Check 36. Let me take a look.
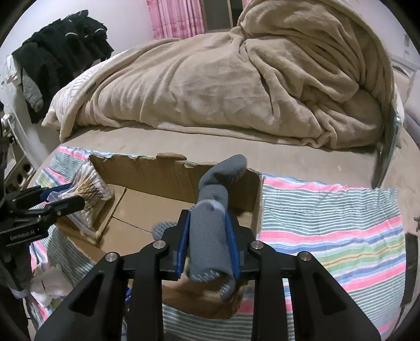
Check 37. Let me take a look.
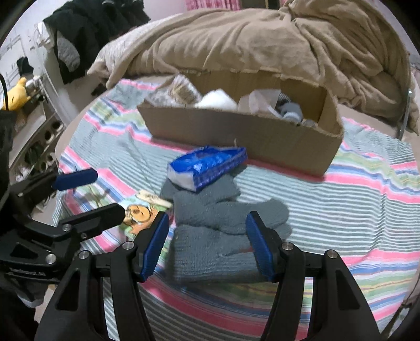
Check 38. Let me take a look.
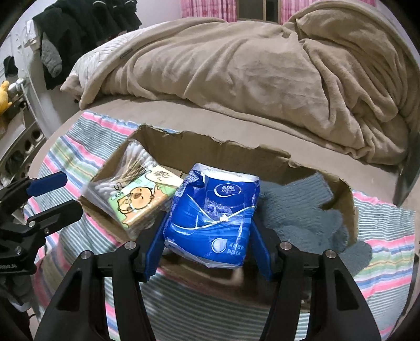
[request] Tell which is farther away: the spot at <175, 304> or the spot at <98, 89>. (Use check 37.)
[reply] I think the spot at <98, 89>.
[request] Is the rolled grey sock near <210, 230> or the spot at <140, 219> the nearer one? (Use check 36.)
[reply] The rolled grey sock near <210, 230> is closer to the camera.
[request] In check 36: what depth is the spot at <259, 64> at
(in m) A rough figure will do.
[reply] I'd estimate 0.27 meters.
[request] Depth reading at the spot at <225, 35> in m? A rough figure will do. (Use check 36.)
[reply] Estimated at 0.42 meters.
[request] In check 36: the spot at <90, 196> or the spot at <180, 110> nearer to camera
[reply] The spot at <90, 196>, I think.
